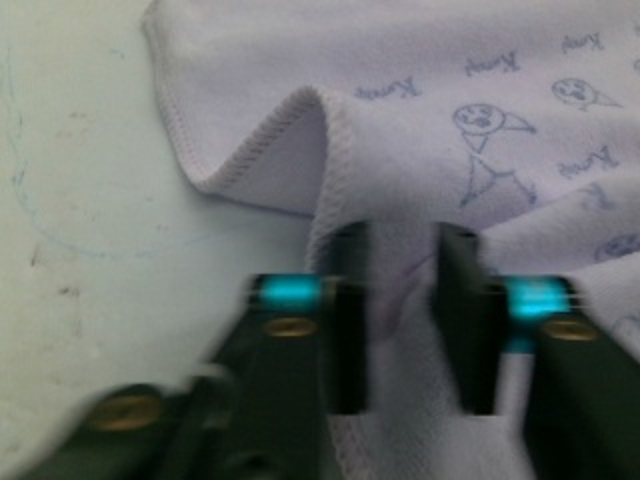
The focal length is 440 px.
distance camera the spot at [543, 295]
Reply in plain English. The distance between the camera and the spot at [543, 295] comes out to 0.074 m.
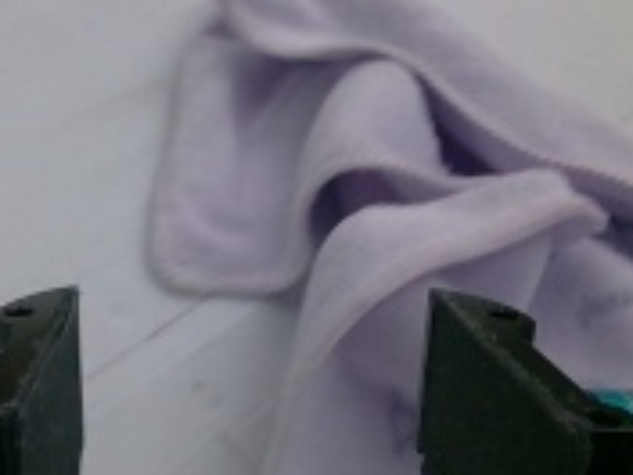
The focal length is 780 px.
distance camera the spot at [483, 440]
Reply in plain English. The distance between the camera and the spot at [483, 440] comes out to 0.089 m.
